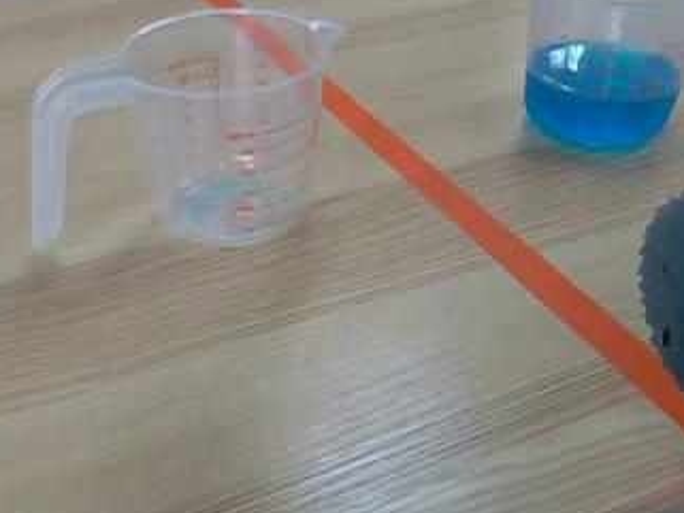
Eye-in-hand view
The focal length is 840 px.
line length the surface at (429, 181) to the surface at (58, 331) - 203 mm
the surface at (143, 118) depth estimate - 351 mm
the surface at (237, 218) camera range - 377 mm
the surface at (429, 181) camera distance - 439 mm
